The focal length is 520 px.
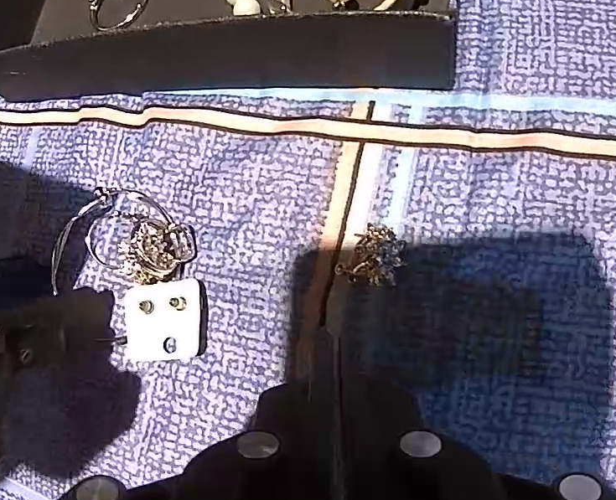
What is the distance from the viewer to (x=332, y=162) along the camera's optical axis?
159mm

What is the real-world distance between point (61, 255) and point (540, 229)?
169 mm

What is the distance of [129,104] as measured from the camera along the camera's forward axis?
0.187m

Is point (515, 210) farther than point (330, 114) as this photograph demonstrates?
No

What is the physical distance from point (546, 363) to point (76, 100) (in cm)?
20.2

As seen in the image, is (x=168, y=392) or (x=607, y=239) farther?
(x=168, y=392)

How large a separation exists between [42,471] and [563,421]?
7.13 inches

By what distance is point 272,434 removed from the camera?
0.084 m

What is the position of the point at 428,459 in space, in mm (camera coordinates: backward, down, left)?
(-78, 34, -19)

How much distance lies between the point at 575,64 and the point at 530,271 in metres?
0.068

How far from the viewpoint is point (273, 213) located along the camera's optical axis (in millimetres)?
162

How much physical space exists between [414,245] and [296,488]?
89 millimetres

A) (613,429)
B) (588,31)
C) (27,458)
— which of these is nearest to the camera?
(613,429)

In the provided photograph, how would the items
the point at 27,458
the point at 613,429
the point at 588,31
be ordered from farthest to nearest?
the point at 27,458 > the point at 588,31 > the point at 613,429

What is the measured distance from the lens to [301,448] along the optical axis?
3.20 inches

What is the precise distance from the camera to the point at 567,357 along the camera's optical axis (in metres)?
0.126

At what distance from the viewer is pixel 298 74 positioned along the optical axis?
15.9 centimetres

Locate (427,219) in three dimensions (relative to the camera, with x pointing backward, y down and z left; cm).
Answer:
(-14.8, -0.9, -3.5)

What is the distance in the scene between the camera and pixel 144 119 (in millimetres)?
182

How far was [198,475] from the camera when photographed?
0.242 feet

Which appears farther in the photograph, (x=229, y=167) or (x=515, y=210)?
(x=229, y=167)

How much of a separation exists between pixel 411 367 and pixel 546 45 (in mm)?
109

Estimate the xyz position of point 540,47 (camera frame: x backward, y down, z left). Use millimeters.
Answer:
(-144, -64, -74)
